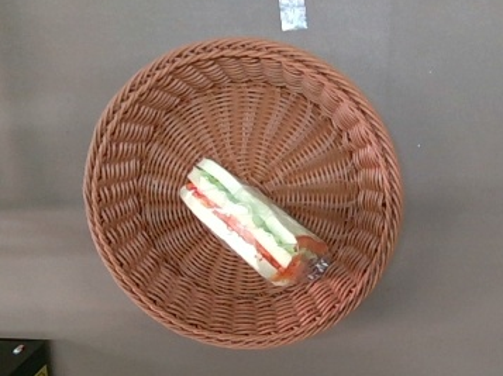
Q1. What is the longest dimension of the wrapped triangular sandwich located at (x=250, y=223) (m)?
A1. about 0.166 m

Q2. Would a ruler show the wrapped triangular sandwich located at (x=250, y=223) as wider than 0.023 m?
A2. yes

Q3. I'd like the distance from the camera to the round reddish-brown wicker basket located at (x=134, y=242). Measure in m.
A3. about 0.548 m

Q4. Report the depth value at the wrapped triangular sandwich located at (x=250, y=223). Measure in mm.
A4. about 475 mm

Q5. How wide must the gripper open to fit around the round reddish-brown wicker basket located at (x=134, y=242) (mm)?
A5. about 294 mm

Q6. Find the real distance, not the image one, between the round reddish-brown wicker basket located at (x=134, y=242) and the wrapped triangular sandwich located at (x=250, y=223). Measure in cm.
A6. about 14.5 cm

